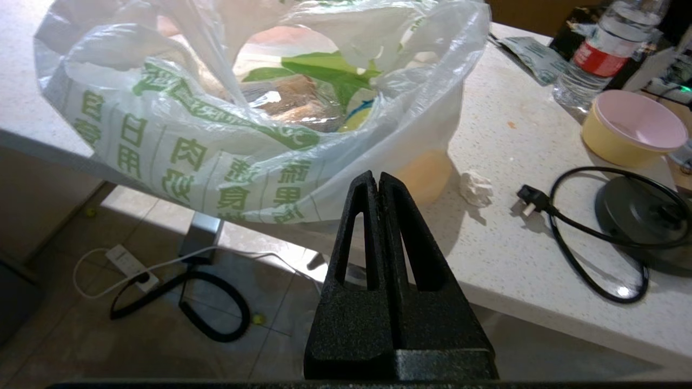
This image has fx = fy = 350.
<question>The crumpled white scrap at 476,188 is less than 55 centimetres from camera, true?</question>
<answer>yes</answer>
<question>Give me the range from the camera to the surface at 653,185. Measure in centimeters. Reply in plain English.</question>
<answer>44.3 centimetres, roughly.</answer>
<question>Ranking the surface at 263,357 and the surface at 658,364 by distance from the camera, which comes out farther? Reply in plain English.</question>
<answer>That would be the surface at 263,357.</answer>
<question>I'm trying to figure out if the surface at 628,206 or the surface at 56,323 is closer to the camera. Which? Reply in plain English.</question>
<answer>The surface at 628,206 is closer to the camera.</answer>
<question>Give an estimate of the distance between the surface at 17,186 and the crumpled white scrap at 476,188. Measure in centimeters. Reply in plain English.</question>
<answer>I'd say 121.5 centimetres.</answer>
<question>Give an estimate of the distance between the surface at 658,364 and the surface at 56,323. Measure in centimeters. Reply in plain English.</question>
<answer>roughly 141.4 centimetres</answer>
